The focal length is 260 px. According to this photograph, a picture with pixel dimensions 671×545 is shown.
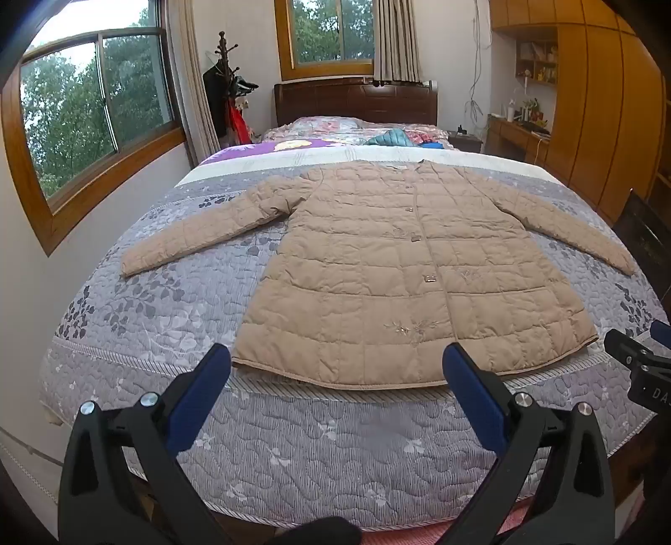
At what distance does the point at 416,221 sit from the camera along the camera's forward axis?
40.5cm

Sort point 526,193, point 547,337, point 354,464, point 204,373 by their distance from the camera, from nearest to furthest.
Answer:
point 204,373 < point 354,464 < point 547,337 < point 526,193

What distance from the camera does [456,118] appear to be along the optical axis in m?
2.32

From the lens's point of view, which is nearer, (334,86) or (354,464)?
(354,464)

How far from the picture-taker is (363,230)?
389 mm

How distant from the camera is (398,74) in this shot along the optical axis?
2.03 meters

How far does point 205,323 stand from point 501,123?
10.018 feet

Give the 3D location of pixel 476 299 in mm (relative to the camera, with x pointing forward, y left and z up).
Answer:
(281, -170, -31)

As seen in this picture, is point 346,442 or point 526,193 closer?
point 346,442

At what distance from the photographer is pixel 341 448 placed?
0.19 meters

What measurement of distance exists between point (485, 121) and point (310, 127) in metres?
2.04

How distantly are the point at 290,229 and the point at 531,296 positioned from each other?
0.37 meters

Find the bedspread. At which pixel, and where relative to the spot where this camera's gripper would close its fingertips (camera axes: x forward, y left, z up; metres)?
(294,453), offset (0.058, 0.039, -0.128)

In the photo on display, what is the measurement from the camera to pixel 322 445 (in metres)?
0.19

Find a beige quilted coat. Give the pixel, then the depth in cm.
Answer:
[390, 273], 32.1 cm

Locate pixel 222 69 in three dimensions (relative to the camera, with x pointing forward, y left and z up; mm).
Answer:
(1603, 1048, 1863)

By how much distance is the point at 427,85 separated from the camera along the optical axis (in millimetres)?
2086

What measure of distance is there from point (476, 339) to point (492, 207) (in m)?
0.33

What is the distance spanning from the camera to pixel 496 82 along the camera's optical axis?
1891 millimetres
